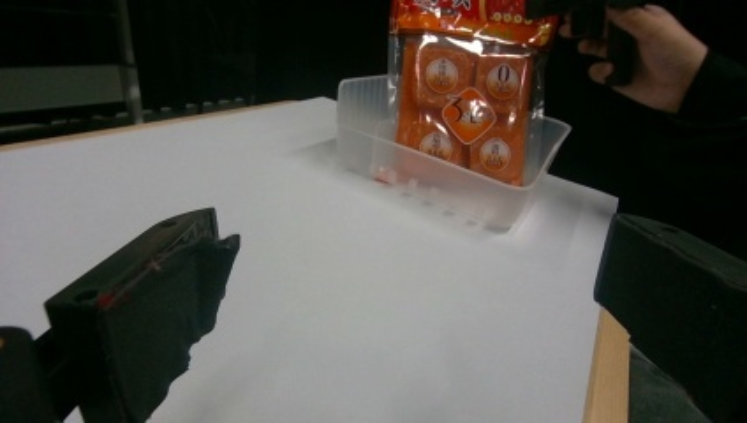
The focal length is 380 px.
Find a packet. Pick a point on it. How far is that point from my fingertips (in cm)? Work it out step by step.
Where the fingertips would meet: pixel (406, 237), depth ≈ 11.4 cm
Packet: pixel (467, 48), depth ≈ 40.0 cm
Forward = object depth − fingertip depth = 40.0 − 11.4 = 28.6 cm
Right of the fingertips ≈ 8.9 cm
Down from the fingertips ≈ -17.9 cm
Total distance = √(forward² + right² + down²) = √(28.6² + 8.9² + (-17.9)²) = 34.9 cm
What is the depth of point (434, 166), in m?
0.377
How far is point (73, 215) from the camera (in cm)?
29.3
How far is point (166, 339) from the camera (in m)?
0.071
